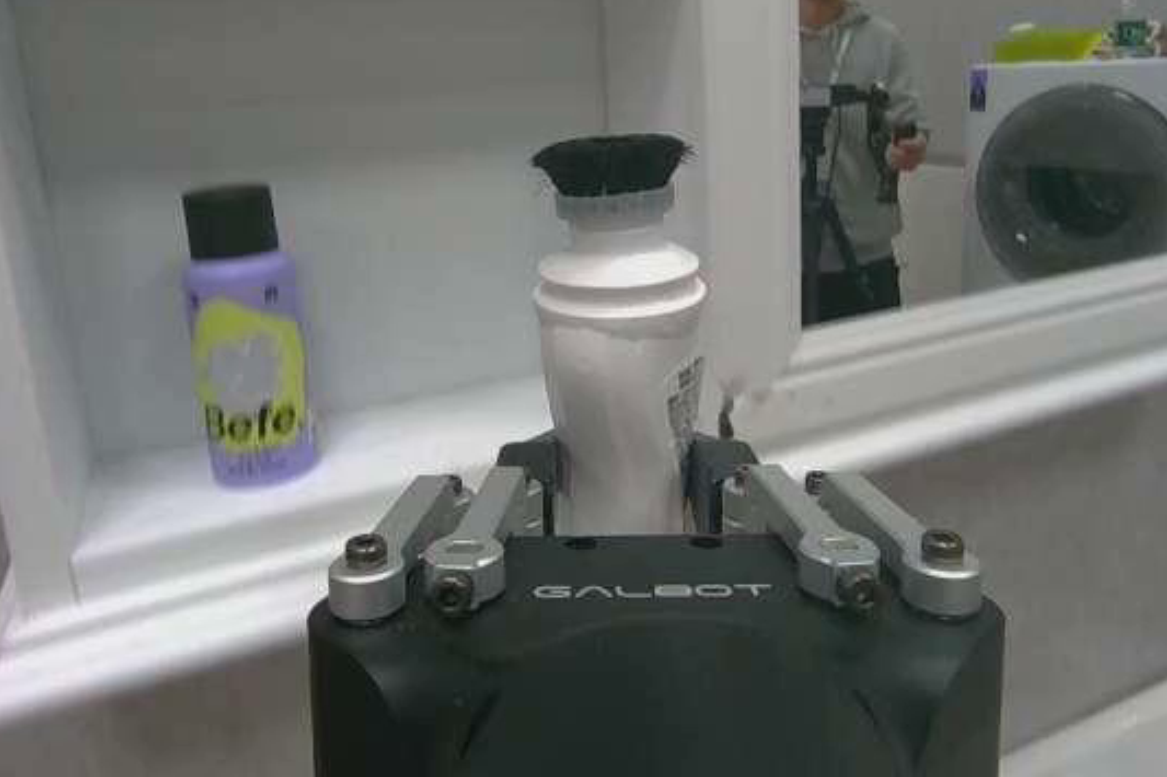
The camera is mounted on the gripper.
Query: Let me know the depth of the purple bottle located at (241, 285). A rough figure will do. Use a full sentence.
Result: From the lens, the purple bottle located at (241, 285) is about 32 cm away.
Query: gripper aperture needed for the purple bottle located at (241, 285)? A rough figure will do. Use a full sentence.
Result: The physical width of the purple bottle located at (241, 285) comes out to 4 cm.
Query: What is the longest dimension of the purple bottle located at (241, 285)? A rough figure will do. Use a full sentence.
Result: At its longest, the purple bottle located at (241, 285) measures roughly 12 cm.
